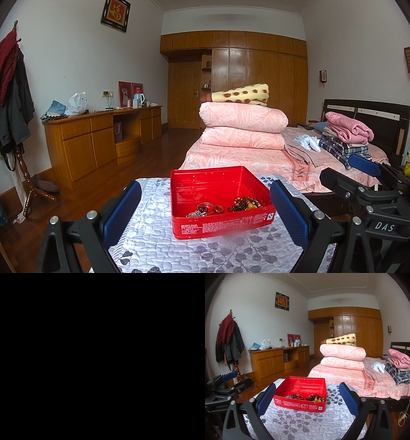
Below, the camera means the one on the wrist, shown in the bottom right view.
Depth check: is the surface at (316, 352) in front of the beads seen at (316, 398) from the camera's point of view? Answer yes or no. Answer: No
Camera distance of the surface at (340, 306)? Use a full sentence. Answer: The camera's distance to the surface at (340, 306) comes out to 2.76 m.
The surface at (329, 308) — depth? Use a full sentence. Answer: In camera coordinates, the surface at (329, 308) has a depth of 3.04 m.
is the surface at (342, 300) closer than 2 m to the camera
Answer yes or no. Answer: No
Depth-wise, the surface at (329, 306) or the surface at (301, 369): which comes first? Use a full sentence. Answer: Between the surface at (329, 306) and the surface at (301, 369), the one closer to the camera is the surface at (301, 369).
